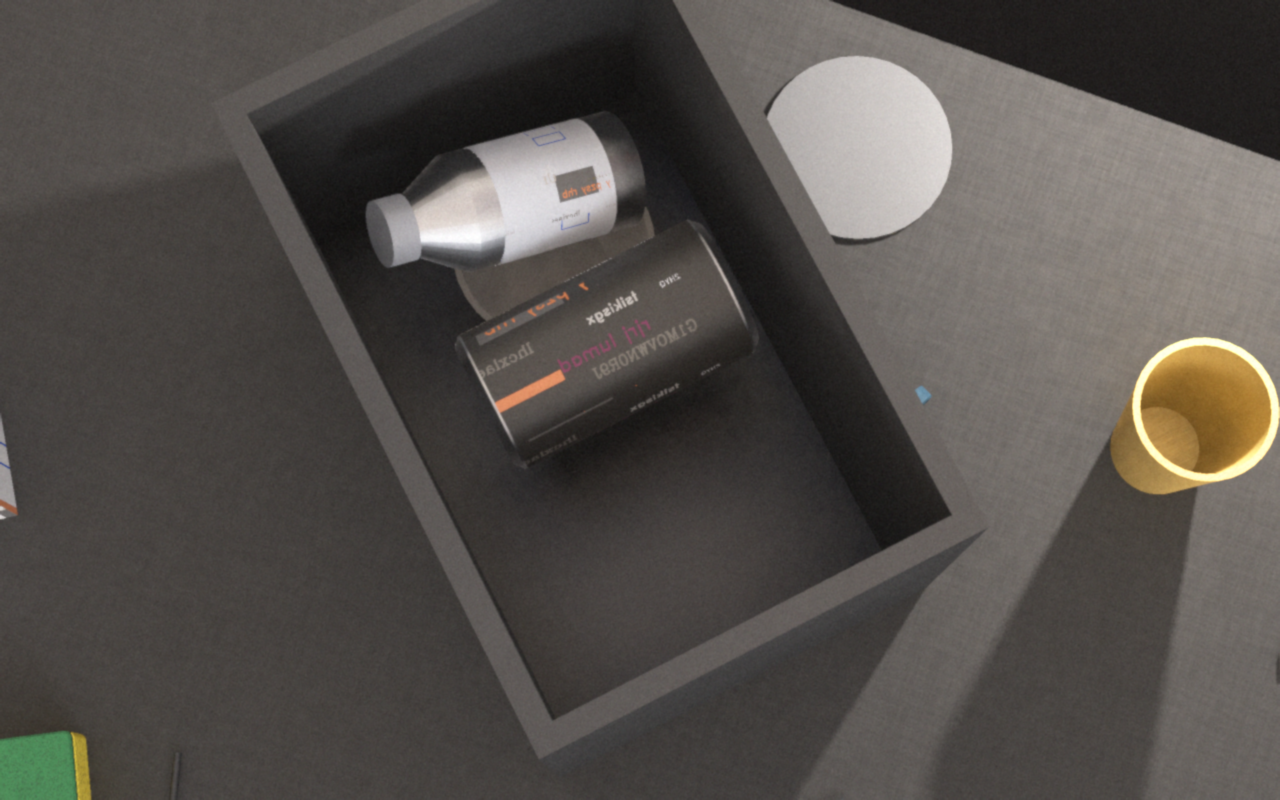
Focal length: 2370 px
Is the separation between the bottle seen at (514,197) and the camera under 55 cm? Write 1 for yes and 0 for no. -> 0
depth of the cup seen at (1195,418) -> Looks like 115.7 cm.
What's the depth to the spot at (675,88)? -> About 108.2 cm.
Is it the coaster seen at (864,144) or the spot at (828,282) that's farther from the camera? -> It would be the coaster seen at (864,144).
